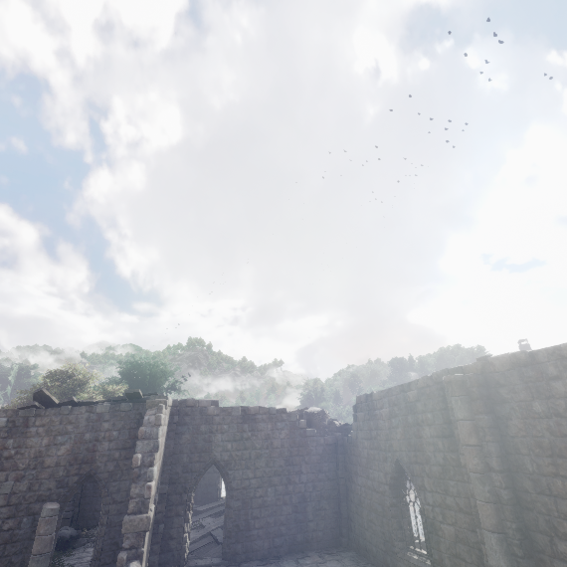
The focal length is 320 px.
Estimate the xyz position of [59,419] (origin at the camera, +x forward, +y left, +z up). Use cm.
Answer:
(1447, 1007, -621)

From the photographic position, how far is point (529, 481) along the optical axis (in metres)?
7.49

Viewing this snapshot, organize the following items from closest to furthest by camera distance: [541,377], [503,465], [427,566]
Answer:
[541,377]
[503,465]
[427,566]

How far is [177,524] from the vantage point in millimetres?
13810

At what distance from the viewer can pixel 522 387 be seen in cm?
792

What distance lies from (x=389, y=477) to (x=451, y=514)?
3.26m

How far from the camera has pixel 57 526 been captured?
42.6 ft

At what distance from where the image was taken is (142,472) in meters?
10.4

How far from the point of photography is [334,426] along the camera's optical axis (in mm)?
17442

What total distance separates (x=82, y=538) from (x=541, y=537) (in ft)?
72.1

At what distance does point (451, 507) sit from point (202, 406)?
11.5 meters

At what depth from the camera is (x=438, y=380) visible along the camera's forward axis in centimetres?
1056

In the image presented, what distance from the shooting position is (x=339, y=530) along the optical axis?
15.4 m

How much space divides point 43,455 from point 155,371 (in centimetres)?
2700

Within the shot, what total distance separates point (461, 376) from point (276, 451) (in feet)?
35.3

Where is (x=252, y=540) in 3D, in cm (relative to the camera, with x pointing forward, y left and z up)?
(1433, 142, -1195)

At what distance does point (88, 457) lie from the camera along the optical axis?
14.1m

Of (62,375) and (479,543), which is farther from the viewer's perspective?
(62,375)

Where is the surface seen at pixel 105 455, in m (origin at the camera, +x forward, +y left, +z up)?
(14.29, 7.94, -7.79)

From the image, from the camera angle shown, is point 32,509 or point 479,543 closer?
point 479,543

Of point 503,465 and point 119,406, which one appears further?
point 119,406

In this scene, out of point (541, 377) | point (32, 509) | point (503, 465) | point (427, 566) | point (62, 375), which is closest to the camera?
point (541, 377)

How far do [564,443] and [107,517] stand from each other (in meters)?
16.4
